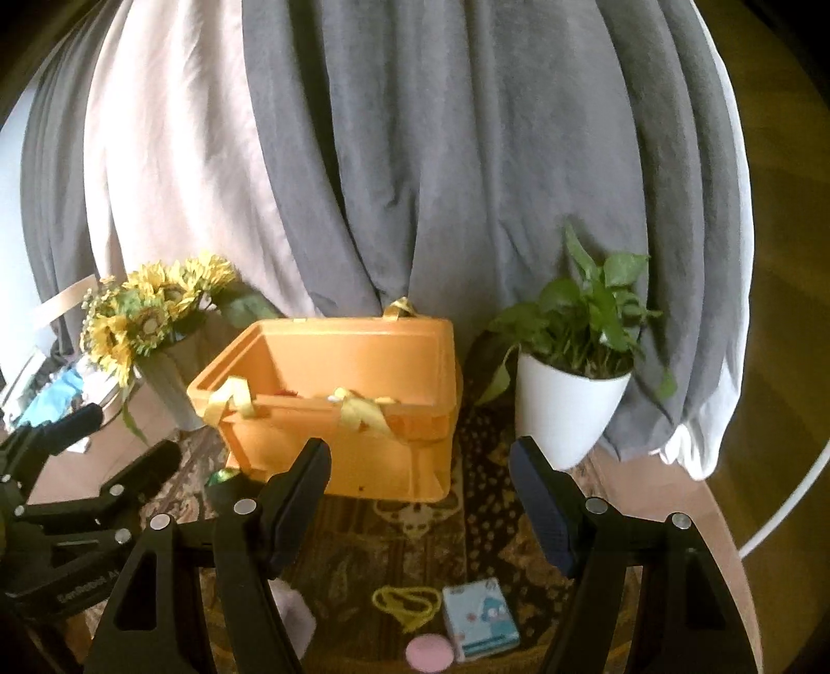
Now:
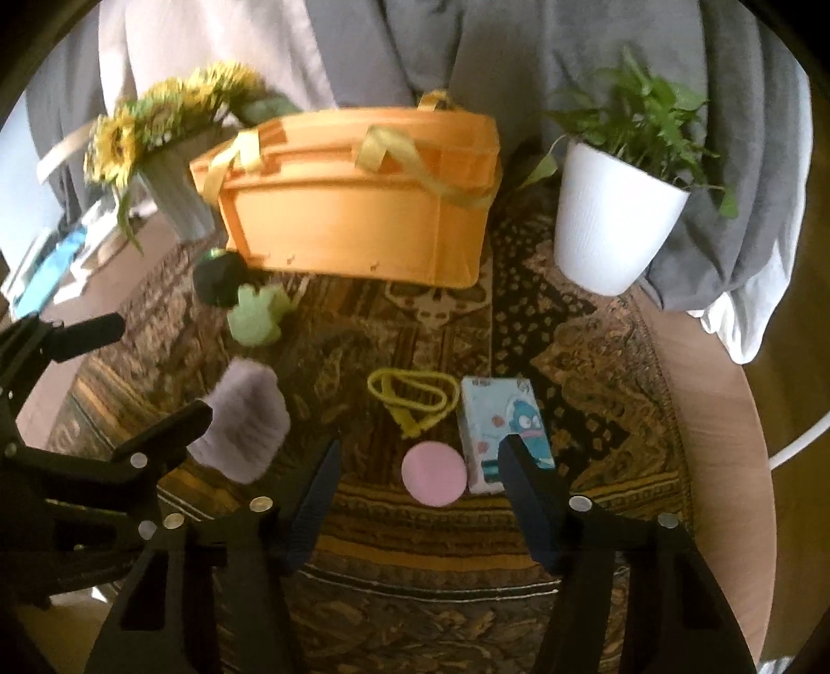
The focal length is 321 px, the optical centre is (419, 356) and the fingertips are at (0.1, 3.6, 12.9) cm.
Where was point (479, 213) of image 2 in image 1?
[444, 444]
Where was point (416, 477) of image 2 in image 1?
[416, 659]
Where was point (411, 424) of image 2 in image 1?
[408, 622]
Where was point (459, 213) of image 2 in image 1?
[427, 451]
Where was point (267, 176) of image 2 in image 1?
[260, 418]
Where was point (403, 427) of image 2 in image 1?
[403, 624]
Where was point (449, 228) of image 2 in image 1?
[420, 461]
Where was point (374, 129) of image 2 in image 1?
[348, 398]
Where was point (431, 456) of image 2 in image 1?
[425, 644]
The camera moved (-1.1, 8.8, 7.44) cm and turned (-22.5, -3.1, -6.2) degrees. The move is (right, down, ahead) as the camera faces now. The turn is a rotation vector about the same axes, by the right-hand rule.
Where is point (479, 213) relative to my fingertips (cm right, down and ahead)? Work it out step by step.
In image 1: (444, 444)
Lens distortion: too large to triangulate
Depth ≈ 25.5 cm
Right of the camera ≈ 5.2 cm
Down from the camera ≈ -12.4 cm
Offset = (right, down, depth) − fingertips = (5.2, -12.4, 25.5) − (0.1, 3.6, 12.9) = (5.1, -16.0, 12.6) cm
Would closing now pinch that exact spot? no
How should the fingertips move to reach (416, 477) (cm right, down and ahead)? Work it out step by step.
In image 1: (416, 659)
Lens distortion: too large to triangulate
Depth ≈ 17.4 cm
Right of the camera ≈ -0.2 cm
Down from the camera ≈ 6.9 cm
Offset = (right, down, depth) − fingertips = (-0.2, 6.9, 17.4) − (0.1, 3.6, 12.9) = (-0.3, 3.3, 4.5) cm
Would closing now pinch that exact spot? no
